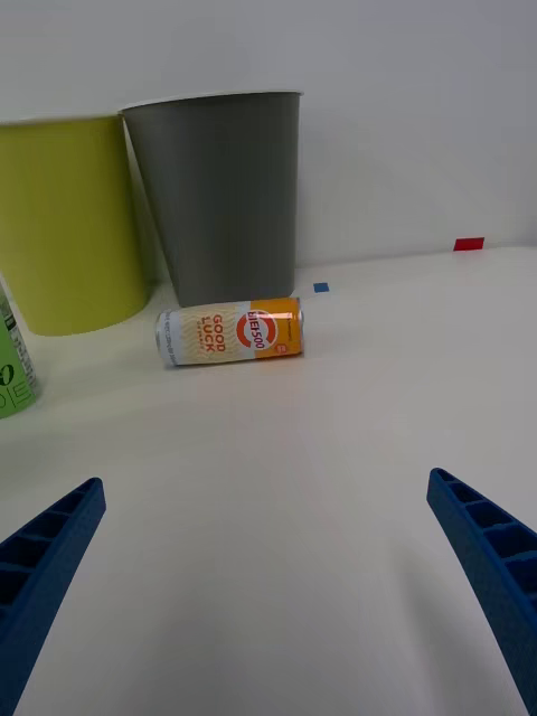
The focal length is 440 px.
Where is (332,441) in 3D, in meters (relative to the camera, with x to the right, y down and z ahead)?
(0.044, 0.056, 0.297)

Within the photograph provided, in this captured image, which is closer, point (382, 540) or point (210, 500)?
point (382, 540)

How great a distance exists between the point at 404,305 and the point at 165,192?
29.3 centimetres

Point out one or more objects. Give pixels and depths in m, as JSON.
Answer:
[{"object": "gray bin", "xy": [219, 196], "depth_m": 0.458}, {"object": "can", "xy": [229, 333], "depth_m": 0.392}]

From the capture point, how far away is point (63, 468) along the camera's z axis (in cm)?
30.1

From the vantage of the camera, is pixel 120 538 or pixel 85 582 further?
pixel 120 538

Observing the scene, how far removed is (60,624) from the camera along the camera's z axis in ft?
0.653

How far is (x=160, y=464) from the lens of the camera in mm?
294

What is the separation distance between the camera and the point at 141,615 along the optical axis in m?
0.199

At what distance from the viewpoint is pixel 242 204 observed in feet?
1.534

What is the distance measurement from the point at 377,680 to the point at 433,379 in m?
0.233

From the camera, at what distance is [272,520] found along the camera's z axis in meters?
0.241

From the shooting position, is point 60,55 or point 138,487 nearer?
point 138,487

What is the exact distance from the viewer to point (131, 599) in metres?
0.207

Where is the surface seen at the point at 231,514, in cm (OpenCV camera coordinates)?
(-2.0, 8.8, 24.8)

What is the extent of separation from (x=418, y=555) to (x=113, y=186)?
47.6 cm

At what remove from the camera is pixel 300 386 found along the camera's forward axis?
0.365m

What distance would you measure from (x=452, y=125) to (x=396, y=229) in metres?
0.152
